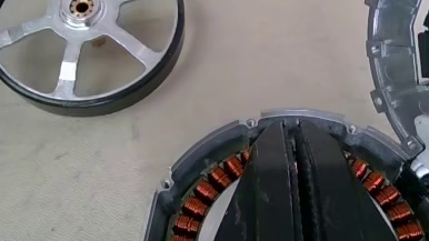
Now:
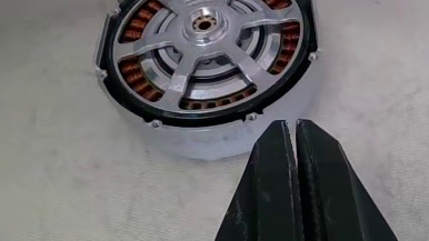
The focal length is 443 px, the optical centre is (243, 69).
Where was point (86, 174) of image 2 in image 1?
out of view
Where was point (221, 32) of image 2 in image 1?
out of view
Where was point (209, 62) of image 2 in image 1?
out of view
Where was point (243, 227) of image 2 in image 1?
on the gripper
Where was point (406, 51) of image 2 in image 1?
out of view
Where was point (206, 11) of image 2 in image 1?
hidden
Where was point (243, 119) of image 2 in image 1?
out of view
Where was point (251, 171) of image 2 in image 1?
on the gripper
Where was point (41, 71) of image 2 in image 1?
[48, 227]
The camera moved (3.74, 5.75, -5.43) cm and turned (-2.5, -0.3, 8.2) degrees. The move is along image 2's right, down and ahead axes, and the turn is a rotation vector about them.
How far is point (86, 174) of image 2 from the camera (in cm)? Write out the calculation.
In image 1: out of view, so can't triangulate
Estimated depth ≈ 17.5 cm
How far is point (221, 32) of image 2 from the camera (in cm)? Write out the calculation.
In image 1: out of view, so can't triangulate
Estimated depth ≈ 17.5 cm
